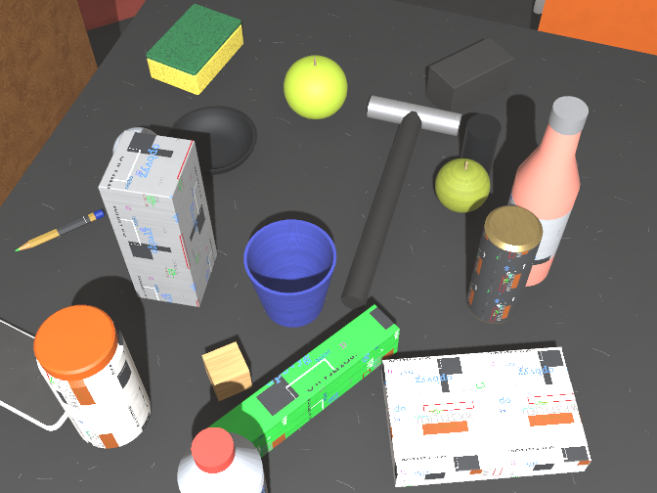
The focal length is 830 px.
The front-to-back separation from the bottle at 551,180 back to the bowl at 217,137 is 0.247 metres.
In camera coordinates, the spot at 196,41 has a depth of 1.036 metres.
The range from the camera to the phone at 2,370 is 0.809 metres.
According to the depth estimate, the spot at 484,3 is 2.348 metres from the camera.
